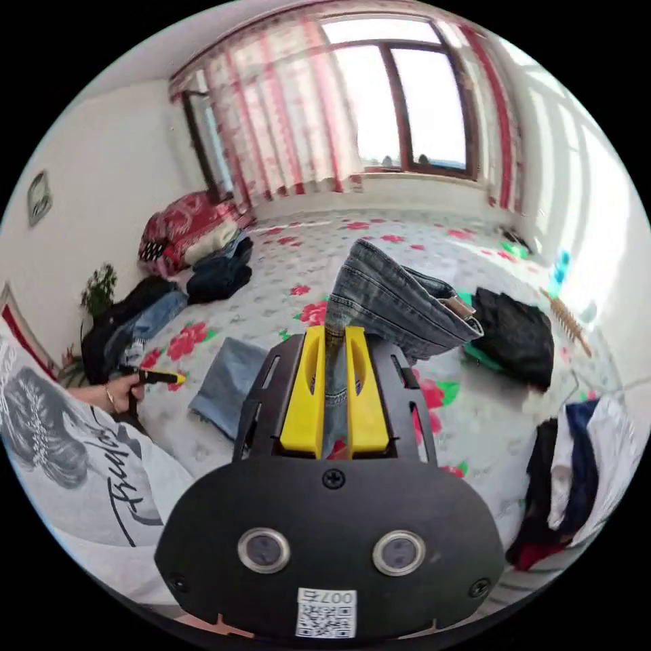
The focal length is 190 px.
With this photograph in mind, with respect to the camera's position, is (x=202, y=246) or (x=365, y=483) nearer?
(x=365, y=483)

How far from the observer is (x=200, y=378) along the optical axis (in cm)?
54.3

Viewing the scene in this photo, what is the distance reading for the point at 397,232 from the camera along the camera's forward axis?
1230 millimetres

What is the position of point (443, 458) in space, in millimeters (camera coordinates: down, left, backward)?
(267, -247, -311)

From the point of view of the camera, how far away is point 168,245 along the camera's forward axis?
4.325 ft

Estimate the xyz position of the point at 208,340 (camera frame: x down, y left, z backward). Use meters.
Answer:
(0.029, 0.475, -0.673)

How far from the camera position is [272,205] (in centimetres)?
184.9

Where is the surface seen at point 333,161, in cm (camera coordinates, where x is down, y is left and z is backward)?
(-155.9, -5.4, -133.1)

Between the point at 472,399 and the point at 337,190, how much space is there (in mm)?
1944

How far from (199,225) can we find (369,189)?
67.72 inches

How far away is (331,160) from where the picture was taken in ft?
4.383

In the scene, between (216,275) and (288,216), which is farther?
(288,216)

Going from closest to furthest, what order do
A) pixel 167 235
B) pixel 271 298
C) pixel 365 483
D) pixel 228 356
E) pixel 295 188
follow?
pixel 365 483, pixel 228 356, pixel 271 298, pixel 167 235, pixel 295 188

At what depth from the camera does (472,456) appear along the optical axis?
294 millimetres

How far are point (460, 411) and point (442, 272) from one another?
0.689 m

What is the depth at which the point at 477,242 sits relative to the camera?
1.061m

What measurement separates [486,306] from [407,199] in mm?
1580

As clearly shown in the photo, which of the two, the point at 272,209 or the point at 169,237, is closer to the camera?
the point at 169,237

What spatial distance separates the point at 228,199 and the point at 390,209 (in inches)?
70.69

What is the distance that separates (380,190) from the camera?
1.470 meters

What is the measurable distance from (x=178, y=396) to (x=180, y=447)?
18.6cm

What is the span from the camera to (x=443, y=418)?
372 millimetres

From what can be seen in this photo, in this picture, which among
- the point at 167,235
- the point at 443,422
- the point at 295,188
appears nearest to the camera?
the point at 443,422
